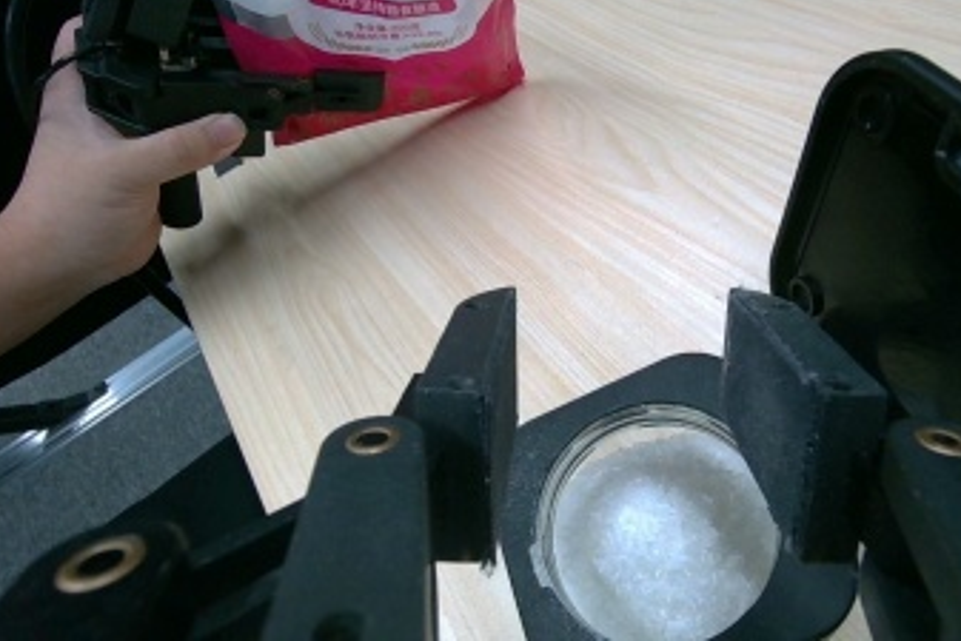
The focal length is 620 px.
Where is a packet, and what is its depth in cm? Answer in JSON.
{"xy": [409, 18], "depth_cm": 31.2}
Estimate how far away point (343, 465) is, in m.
0.064
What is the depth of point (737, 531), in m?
0.145
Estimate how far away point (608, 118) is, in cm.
36.7
